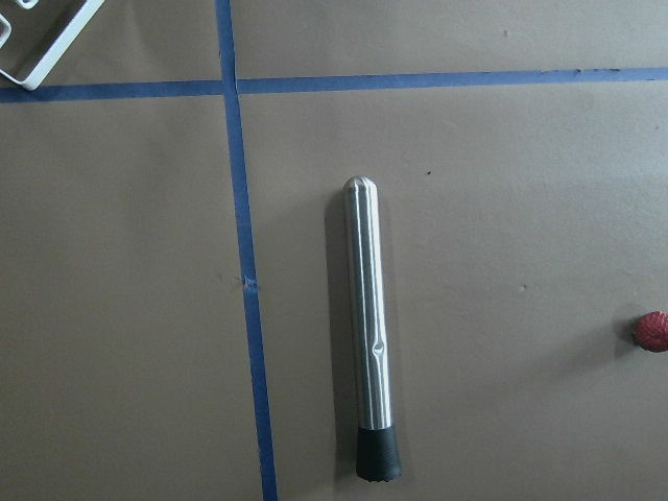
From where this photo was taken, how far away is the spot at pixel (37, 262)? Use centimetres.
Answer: 31.0 centimetres.
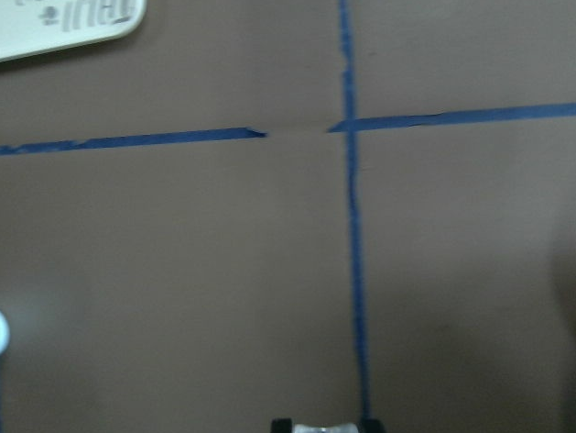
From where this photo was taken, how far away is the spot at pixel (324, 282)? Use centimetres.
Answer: 37.0 centimetres.
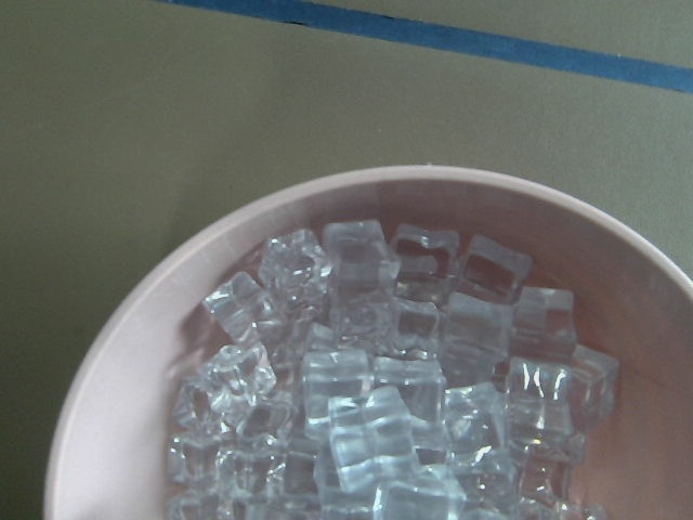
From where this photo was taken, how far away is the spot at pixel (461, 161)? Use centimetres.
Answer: 22.3 centimetres.
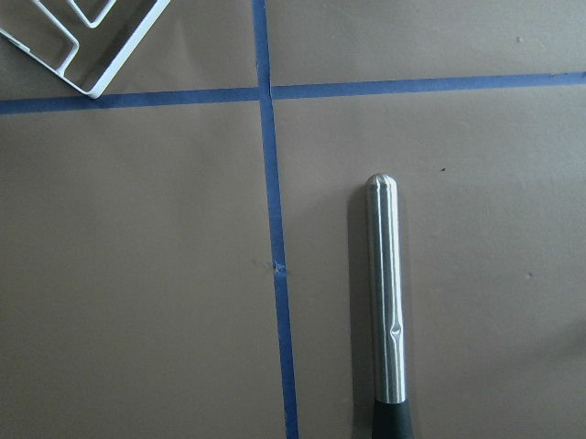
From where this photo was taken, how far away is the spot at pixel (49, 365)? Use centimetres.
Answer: 31.6 centimetres.
